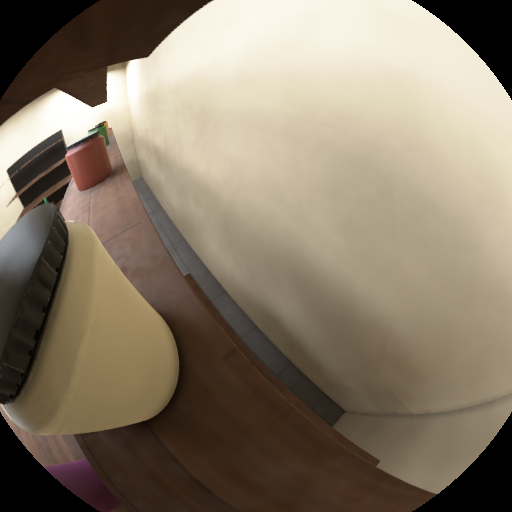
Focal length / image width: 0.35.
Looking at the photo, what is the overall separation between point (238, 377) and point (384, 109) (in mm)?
567

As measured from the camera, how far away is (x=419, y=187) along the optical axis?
0.269 metres

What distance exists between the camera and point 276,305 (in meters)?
1.126

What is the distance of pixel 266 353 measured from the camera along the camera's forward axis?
151.9 centimetres

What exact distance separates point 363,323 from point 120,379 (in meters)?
0.762

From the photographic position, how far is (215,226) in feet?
4.188

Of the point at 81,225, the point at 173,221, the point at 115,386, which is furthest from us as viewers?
the point at 173,221

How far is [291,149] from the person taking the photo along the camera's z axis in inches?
19.63

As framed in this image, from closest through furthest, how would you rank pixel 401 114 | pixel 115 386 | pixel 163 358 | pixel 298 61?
pixel 115 386 → pixel 163 358 → pixel 401 114 → pixel 298 61

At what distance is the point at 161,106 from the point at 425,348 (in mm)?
2268

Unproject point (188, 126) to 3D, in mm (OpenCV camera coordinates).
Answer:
(-428, -821, 884)

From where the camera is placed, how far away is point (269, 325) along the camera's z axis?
1.416 metres

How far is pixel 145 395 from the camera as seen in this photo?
0.097 m

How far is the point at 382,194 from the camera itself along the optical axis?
1.170ft

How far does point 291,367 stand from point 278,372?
13.2cm

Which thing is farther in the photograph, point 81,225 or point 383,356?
point 383,356

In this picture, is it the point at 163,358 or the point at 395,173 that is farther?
the point at 395,173

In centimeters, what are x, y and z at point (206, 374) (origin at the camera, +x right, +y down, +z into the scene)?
(-6.1, 14.5, 18.3)

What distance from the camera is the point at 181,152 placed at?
3.742 feet

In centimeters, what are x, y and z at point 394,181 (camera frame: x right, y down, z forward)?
(32.9, -17.7, 31.4)

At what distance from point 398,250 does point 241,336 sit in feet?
5.078

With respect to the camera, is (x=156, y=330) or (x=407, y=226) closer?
(x=156, y=330)

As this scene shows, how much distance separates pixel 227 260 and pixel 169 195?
130.7cm
